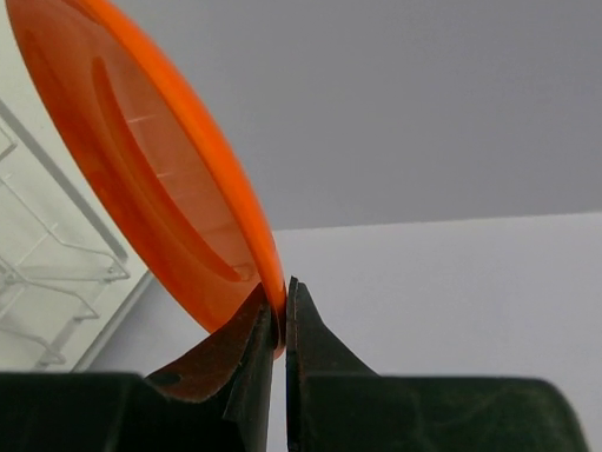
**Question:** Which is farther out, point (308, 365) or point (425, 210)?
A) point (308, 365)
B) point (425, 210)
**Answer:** B

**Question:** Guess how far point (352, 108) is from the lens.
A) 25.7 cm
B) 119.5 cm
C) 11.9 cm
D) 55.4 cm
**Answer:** D

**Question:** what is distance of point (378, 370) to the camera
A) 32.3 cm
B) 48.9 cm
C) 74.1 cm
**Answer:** B

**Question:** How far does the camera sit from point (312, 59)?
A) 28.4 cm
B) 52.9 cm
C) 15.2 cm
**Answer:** B

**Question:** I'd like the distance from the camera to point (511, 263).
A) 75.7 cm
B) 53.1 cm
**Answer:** B

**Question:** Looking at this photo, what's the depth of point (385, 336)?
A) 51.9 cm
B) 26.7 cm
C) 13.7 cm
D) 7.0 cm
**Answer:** A

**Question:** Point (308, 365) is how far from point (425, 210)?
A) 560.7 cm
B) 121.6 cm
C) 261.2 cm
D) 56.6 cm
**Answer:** D

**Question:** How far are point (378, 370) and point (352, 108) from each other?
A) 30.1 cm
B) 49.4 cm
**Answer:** A

